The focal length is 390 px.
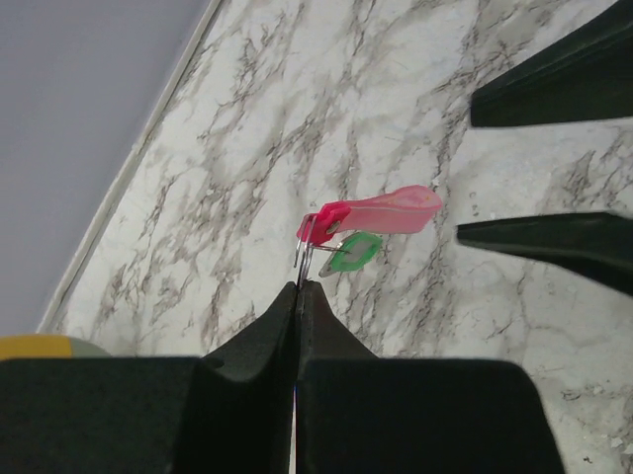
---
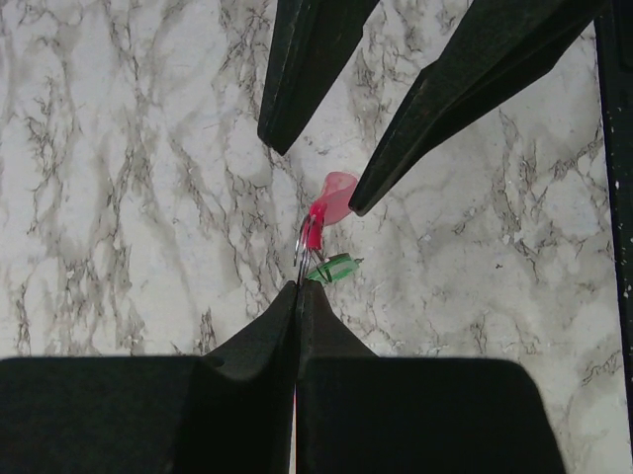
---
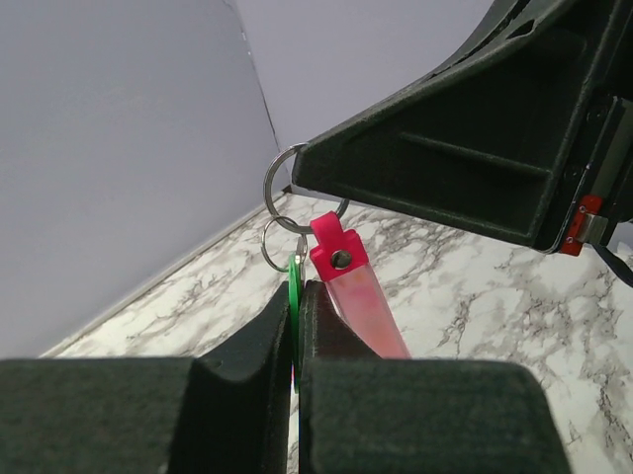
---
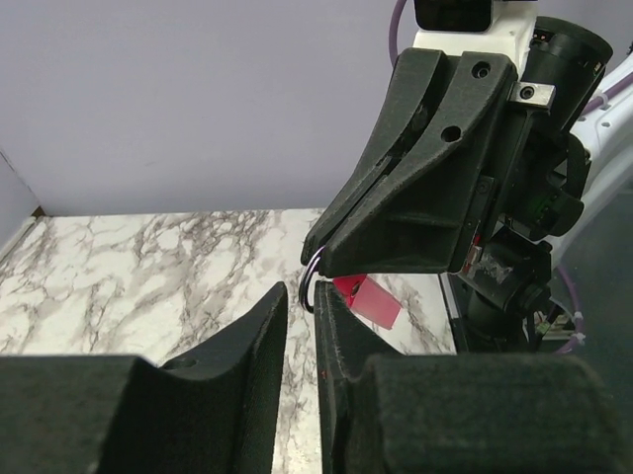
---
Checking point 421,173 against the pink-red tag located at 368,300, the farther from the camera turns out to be the pink-red tag located at 368,300.
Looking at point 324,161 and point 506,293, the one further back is point 324,161.
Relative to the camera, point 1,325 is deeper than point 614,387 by 13 cm.
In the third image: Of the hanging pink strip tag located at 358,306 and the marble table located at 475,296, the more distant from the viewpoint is the marble table.
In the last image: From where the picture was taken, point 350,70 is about 59 cm away.
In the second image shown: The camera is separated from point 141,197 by 43 cm.
